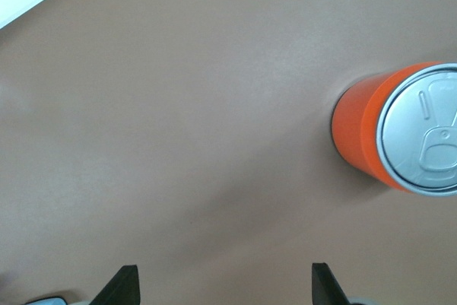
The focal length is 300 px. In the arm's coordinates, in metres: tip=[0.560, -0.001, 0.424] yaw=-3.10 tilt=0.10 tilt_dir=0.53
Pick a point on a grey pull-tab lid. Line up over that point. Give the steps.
Grey pull-tab lid: pixel (431, 131)
Spot straight below the gripper: (255, 157)
Gap right in the image ≈ 0.232 m
Gap up in the image ≈ 0.059 m
Image right, in the arm's axes = (cos(yaw), sin(yaw)) = (cos(-3.10), sin(-3.10)) = (-0.999, -0.042)
Image up, in the arm's axes = (-sin(yaw), cos(yaw)) = (0.042, -0.999)
Move = gap right · image right + gap up · image up = 0.232 · (-0.999, -0.042) + 0.059 · (0.042, -0.999) = (-0.229, -0.069) m
New position = tip + move = (0.560, -0.001) + (-0.229, -0.069) = (0.331, -0.070) m
Distance to move = √((-0.229)² + (-0.069)²) = 0.239 m
Already lined up (within 0.02 m)? 0.239 ≥ 0.02, so no
